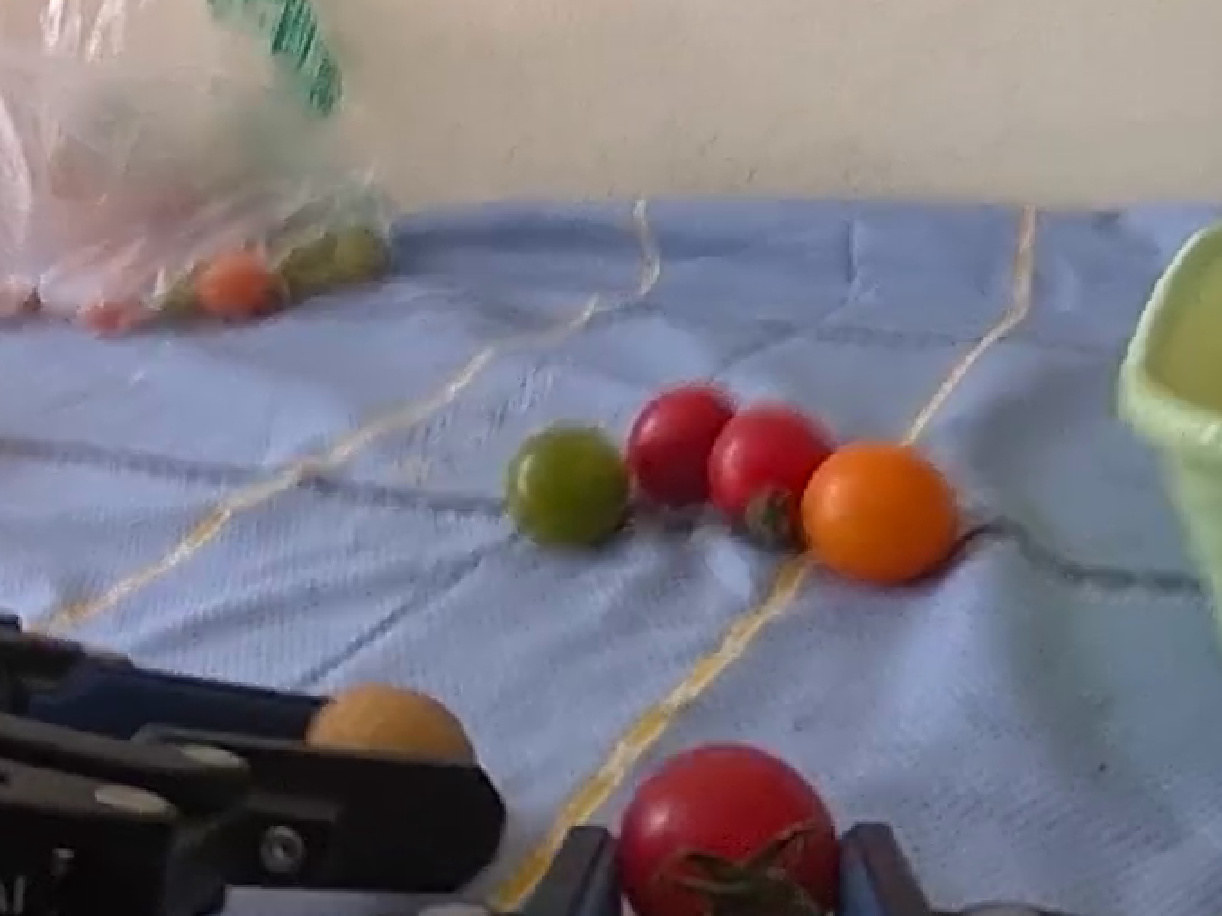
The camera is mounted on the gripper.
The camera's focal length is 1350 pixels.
**Moving the orange tomato seen at (875, 511) and the red tomato seen at (726, 835) only sideways so that one eclipses the other as seen from the camera, which gets eclipsed, the red tomato seen at (726, 835) or the orange tomato seen at (875, 511)?
[A] the orange tomato
[B] the red tomato**
[A] the orange tomato

**If each half of the frame held a separate inventory, which half's inventory, left or right, would contain the orange tomato seen at (875, 511)?
[A] right
[B] left**
[A] right

**Stitching this image onto the left end of a panorama, would the orange tomato seen at (875, 511) sit nearer the stitch line than the far edge?
[A] no
[B] yes**
[B] yes

**Suppose a depth-based mist overlay is applied to the picture. Which of the orange tomato seen at (875, 511) or the red tomato seen at (726, 835) would be hidden more by the mist?
[A] the red tomato
[B] the orange tomato**
[B] the orange tomato

